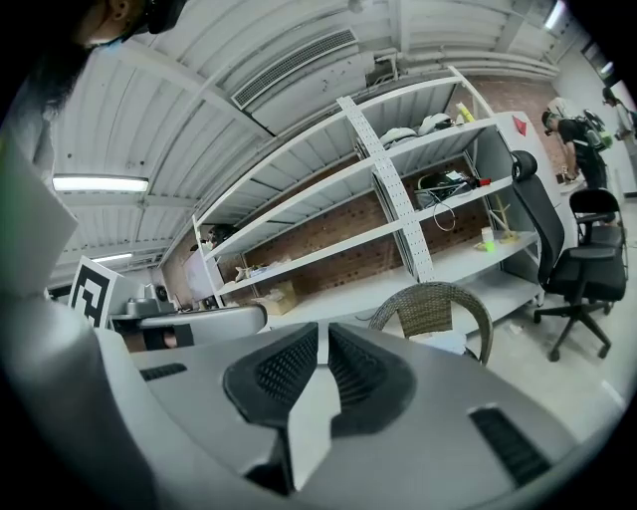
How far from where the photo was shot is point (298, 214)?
141.8 centimetres

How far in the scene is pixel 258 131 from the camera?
1.468m

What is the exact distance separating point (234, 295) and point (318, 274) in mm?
1611

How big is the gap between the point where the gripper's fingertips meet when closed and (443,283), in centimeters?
78.6

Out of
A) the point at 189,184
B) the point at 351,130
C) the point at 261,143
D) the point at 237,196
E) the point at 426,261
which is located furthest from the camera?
the point at 189,184

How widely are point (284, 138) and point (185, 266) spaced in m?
2.470

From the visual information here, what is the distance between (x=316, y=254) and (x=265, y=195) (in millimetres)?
1087

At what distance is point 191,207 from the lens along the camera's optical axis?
2.213 metres

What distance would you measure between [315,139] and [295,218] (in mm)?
777

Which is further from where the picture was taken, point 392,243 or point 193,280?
point 193,280

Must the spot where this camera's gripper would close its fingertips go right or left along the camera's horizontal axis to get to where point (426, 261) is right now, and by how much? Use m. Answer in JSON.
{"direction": "right", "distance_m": 0.611}

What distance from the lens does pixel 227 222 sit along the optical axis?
1814 mm

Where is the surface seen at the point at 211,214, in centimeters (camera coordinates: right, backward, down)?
(-124.0, -140.9, -40.8)

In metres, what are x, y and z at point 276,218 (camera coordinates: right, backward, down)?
(-0.421, -1.280, -0.292)

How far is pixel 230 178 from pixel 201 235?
94.1cm

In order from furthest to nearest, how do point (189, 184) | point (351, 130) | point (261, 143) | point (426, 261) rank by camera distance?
point (189, 184)
point (261, 143)
point (351, 130)
point (426, 261)

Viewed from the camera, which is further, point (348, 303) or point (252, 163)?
point (252, 163)

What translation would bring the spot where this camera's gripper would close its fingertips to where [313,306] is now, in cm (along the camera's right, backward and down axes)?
(-8.9, -119.6, 44.0)

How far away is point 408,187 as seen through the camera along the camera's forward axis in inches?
50.98

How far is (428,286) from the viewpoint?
0.669 meters

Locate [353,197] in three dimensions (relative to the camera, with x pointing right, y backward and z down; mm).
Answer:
(303, -1447, -542)

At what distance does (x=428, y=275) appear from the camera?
784 millimetres

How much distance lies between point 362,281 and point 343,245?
0.679m

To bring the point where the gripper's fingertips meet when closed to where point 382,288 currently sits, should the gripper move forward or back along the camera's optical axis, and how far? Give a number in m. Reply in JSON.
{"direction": "forward", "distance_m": 0.966}

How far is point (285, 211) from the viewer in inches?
46.95

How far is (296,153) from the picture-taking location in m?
1.118

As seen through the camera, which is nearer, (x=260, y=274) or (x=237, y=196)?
(x=260, y=274)
